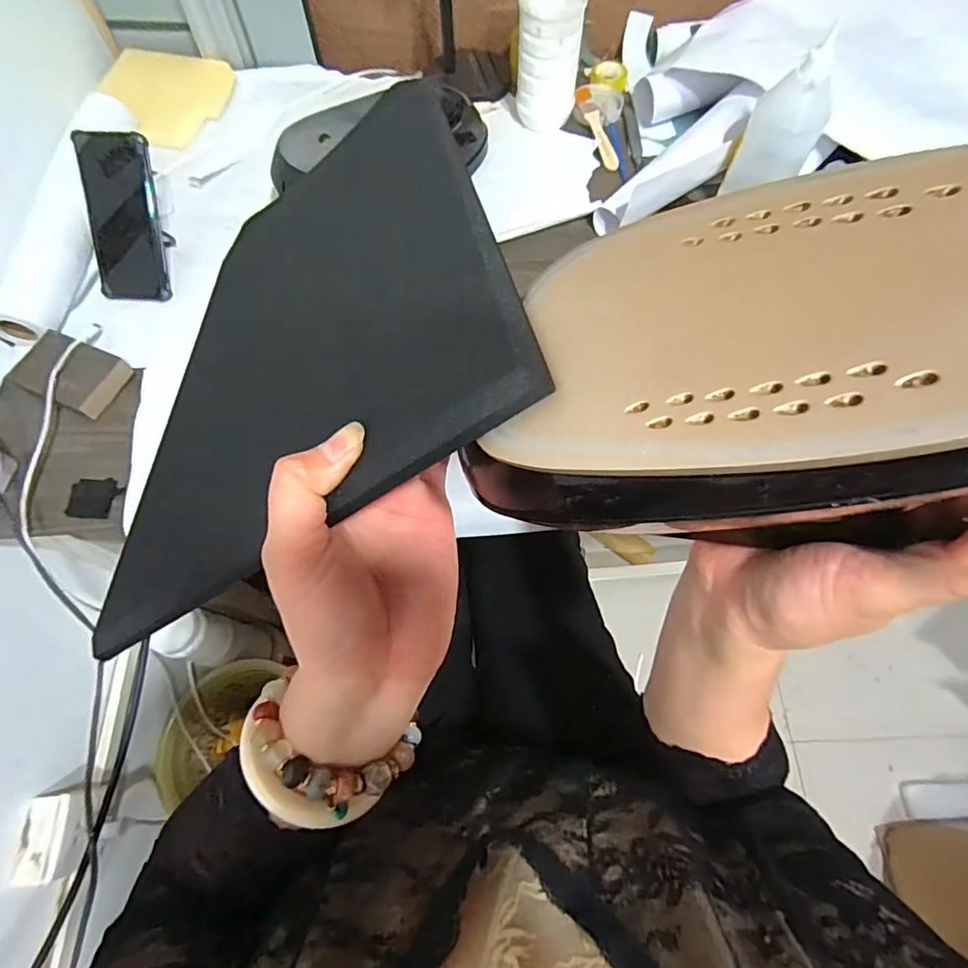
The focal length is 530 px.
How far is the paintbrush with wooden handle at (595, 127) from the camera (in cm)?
71.9
